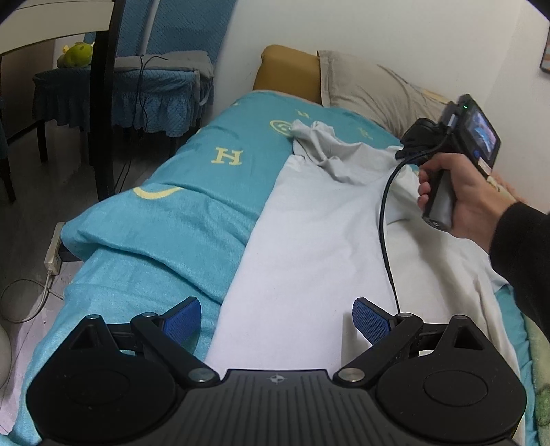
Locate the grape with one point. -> I'd need a view that shows the grape, and this one doesn't.
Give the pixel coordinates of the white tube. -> This image doesn't seem to have a white tube in it.
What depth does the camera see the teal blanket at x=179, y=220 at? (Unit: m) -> About 0.212 m.
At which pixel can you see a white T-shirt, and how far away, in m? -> x=309, y=240, 0.228 m
